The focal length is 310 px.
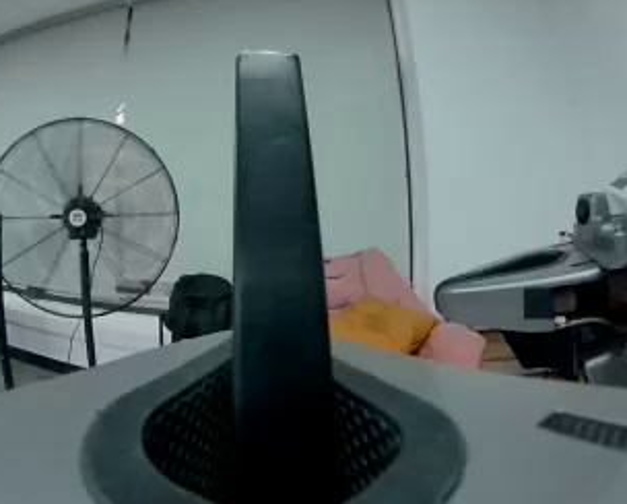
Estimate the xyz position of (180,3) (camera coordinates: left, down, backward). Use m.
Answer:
(0.852, -1.621, -1.502)

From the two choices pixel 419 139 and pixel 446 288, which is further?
pixel 419 139

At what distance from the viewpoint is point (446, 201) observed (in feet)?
4.99

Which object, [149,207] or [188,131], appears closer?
[149,207]

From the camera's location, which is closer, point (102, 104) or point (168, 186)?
point (168, 186)

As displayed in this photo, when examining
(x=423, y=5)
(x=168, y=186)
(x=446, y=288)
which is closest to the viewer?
(x=446, y=288)

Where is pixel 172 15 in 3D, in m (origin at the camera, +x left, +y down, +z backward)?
(0.905, -1.527, -1.514)

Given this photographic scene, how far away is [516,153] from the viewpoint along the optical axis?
1.51 m

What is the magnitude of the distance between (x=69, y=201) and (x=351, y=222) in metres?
1.38

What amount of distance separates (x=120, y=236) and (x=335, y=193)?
43.67 inches

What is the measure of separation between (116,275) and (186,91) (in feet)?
3.88

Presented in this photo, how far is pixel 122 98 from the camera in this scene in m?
1.59

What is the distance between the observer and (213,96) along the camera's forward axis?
5.280ft

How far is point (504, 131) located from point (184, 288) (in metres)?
1.92

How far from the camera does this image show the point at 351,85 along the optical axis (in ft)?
5.32

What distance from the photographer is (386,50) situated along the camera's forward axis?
62.88 inches

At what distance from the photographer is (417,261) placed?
1698mm

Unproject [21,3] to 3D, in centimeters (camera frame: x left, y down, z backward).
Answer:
(214.7, -174.1, -119.9)

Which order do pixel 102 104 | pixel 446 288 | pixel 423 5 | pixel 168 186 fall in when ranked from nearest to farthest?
pixel 446 288
pixel 168 186
pixel 423 5
pixel 102 104

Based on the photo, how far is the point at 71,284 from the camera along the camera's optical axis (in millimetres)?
1064

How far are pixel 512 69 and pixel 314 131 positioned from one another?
47.46 inches

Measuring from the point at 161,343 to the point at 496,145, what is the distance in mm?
2082

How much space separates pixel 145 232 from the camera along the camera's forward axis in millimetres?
1082
